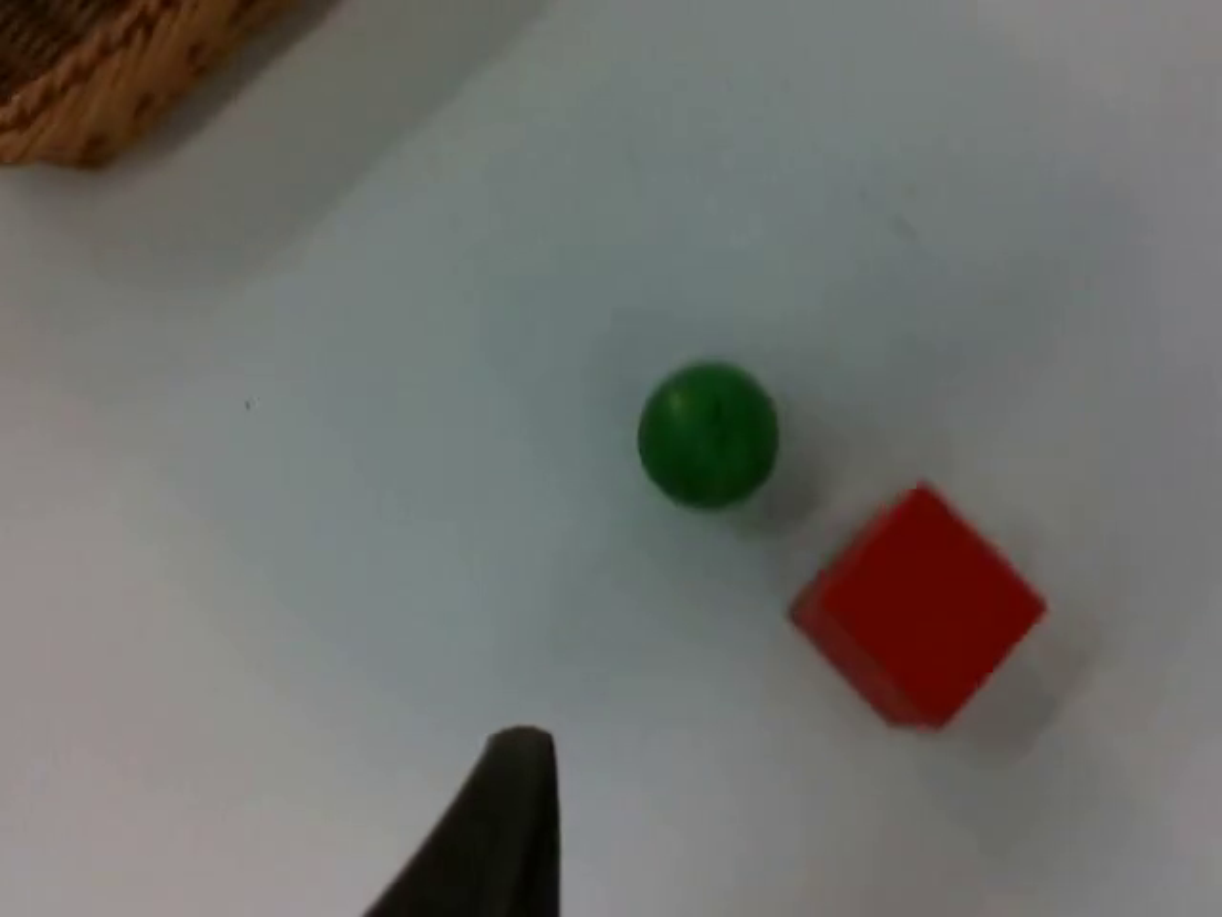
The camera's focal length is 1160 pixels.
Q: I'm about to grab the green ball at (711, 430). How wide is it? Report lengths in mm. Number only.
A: 42
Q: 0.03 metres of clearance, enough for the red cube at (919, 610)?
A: no
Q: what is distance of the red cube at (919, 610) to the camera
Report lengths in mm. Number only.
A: 320
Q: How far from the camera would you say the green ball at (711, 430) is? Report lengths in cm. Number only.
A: 34.3
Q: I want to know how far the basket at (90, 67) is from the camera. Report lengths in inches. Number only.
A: 13.0
